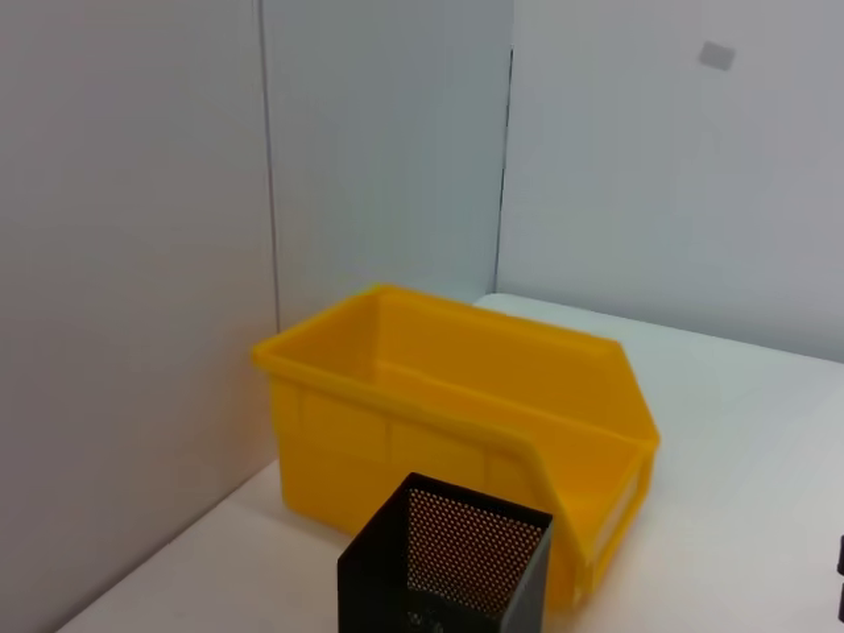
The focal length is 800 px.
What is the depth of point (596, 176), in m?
0.824
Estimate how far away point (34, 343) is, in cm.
38.6
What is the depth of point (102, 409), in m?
0.432
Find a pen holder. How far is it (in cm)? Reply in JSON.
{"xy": [449, 562], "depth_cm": 38.7}
